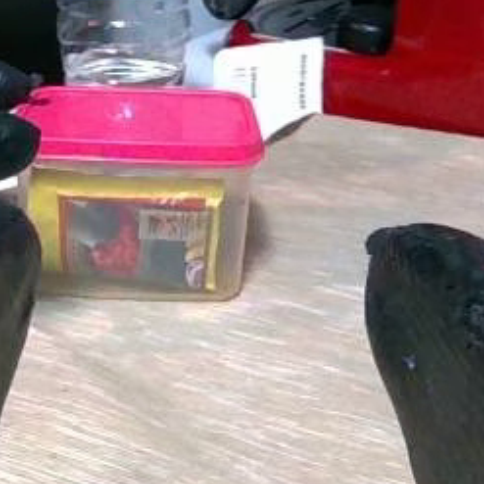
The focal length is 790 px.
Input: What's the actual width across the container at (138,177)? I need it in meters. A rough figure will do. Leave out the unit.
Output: 0.08
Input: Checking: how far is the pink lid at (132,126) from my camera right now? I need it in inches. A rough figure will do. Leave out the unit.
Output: 11
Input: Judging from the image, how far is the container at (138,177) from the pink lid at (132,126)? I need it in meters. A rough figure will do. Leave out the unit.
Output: 0.02
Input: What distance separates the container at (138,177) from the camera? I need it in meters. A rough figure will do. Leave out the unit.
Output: 0.28
